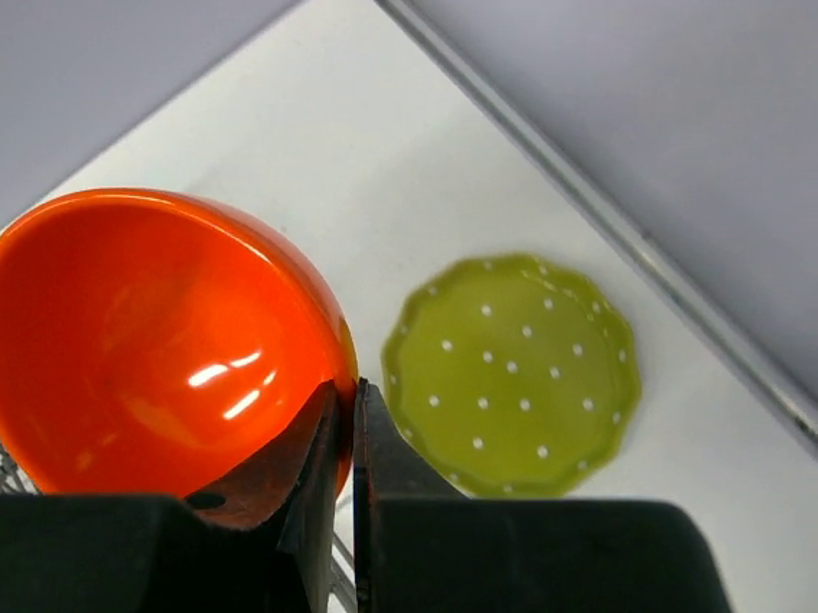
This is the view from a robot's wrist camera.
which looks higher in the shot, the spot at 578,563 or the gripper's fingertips The gripper's fingertips.
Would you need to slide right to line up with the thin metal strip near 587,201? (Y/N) Y.
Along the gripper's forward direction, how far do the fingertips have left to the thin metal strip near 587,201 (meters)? Roughly 0.319 meters.
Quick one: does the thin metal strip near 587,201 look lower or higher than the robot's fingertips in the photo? Higher.
